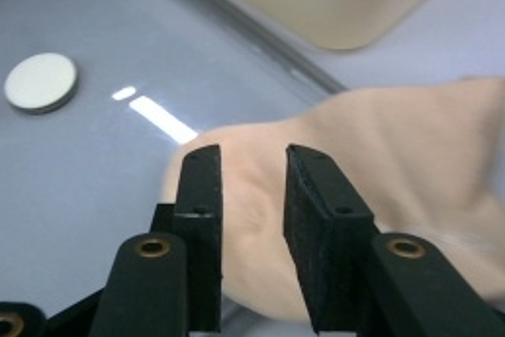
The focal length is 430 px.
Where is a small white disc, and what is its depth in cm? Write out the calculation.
Position in the image: (42, 79)
Endpoints: (8, 100), (73, 67)
Span in pixels = √((73 − 8)² + (100 − 67)²) = 73 px
Physical span ≈ 3.4 cm
Depth = focal length × physical span ÷ span in pixels = 430 × 3.4 ÷ 73 = 20.0 cm
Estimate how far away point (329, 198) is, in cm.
7.6
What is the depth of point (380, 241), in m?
0.07
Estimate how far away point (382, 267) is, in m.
0.06
